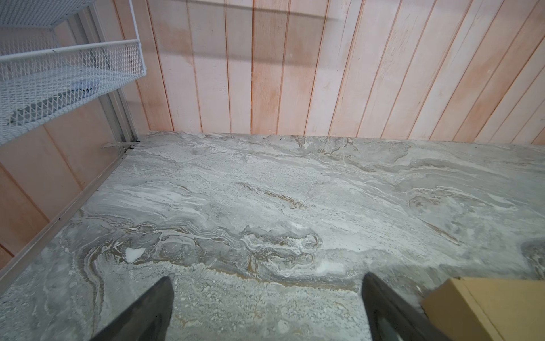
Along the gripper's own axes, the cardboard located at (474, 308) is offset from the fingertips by seventeen centimetres right, seven centimetres down and three centimetres forward.
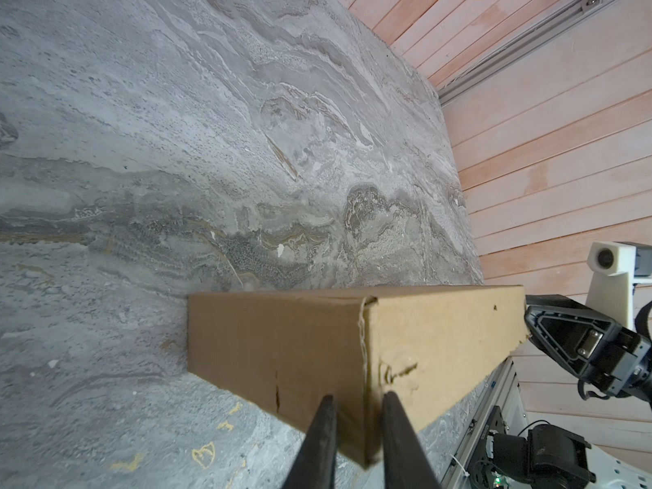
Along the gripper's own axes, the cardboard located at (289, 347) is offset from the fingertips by three centimetres left, zero centimetres up and three centimetres forward.
